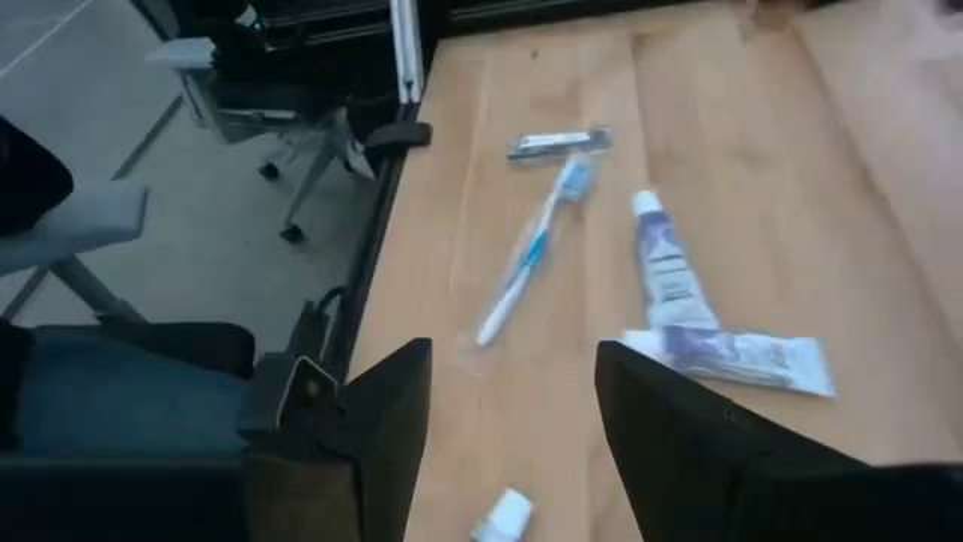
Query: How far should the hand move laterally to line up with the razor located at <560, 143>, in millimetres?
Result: It comes to 55 mm right.
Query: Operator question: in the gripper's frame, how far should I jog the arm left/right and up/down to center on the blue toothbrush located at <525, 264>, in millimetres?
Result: The gripper should go 21 mm right and 53 mm down.
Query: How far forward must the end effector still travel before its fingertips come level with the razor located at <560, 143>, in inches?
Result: 11.8 in ahead.
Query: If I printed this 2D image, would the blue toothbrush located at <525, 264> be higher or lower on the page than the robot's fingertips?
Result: In the 2D image, the blue toothbrush located at <525, 264> appears higher than the robot's fingertips.
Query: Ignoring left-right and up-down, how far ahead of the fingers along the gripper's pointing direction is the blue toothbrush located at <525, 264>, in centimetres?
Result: 21.1 cm ahead.
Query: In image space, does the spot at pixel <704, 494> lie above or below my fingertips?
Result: In the picture, the spot at pixel <704, 494> is below the fingertips.
